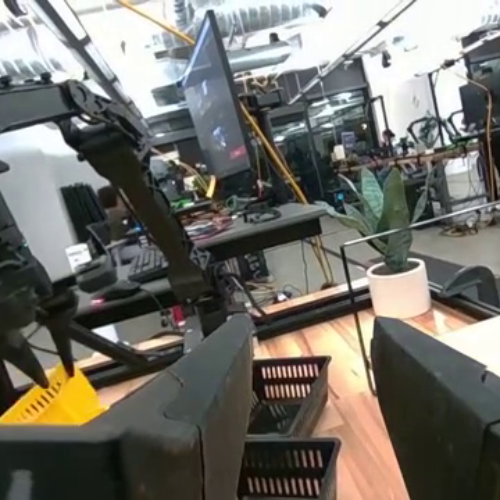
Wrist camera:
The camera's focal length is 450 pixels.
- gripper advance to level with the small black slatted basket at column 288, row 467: 207mm
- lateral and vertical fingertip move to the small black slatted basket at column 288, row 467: left: 0mm, down: 259mm
